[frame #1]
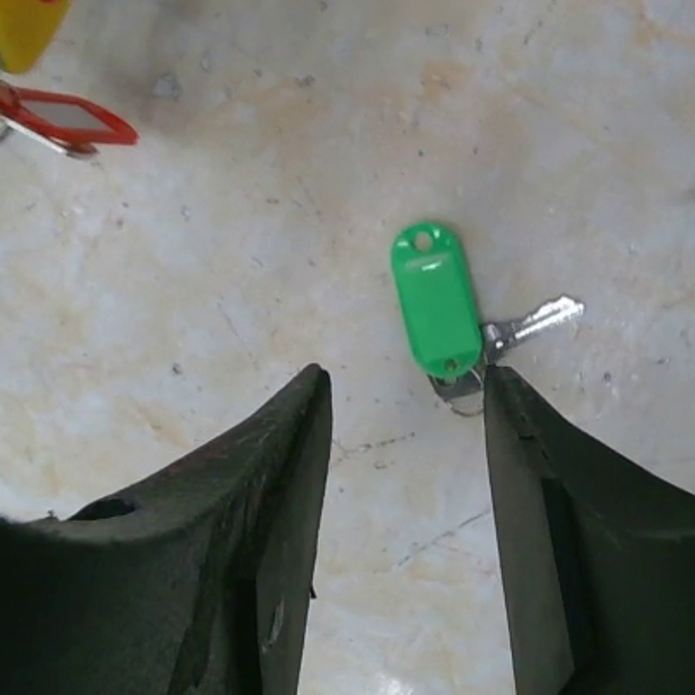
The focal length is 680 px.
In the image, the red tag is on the left.
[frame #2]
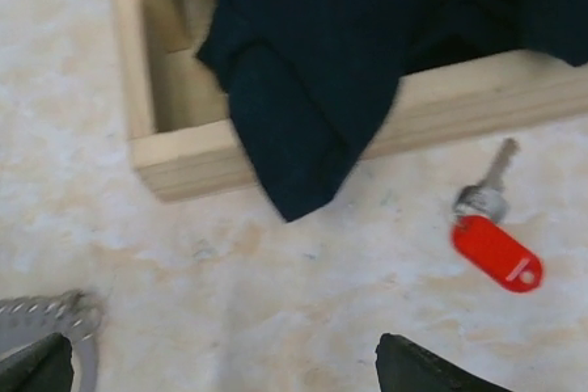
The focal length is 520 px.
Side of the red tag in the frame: right.
